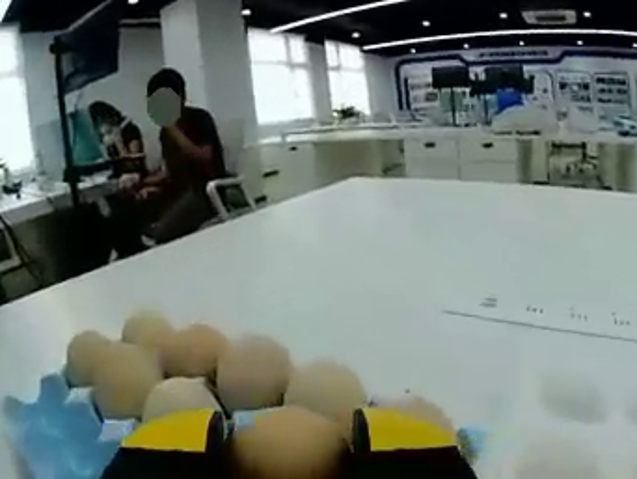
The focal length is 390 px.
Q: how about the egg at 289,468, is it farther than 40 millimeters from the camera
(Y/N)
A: Y
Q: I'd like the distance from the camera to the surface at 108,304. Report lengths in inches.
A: The surface at 108,304 sits about 15.6 inches away.
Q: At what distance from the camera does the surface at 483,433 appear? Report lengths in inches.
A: Estimated at 6.0 inches.
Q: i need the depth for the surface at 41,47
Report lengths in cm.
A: Estimated at 338.9 centimeters.
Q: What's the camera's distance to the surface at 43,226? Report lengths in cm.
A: Maybe 175.1 centimeters.
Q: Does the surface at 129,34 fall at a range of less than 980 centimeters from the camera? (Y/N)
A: Y
